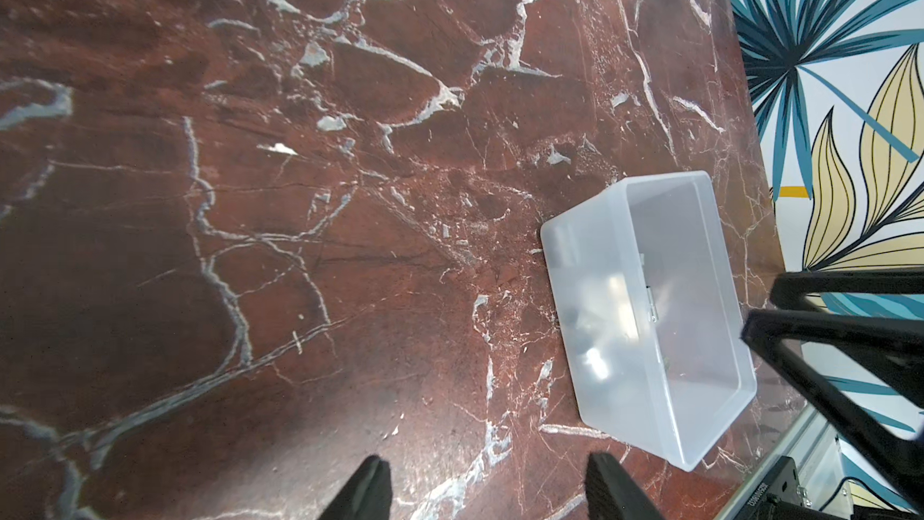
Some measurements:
Would you need to slide right to line up with the box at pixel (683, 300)? Write 1 for yes and 0 for no. 1
How far into the scene is the box, counting from the camera in cm? Tell me briefly. The camera is separated from the box by 27.2 cm.
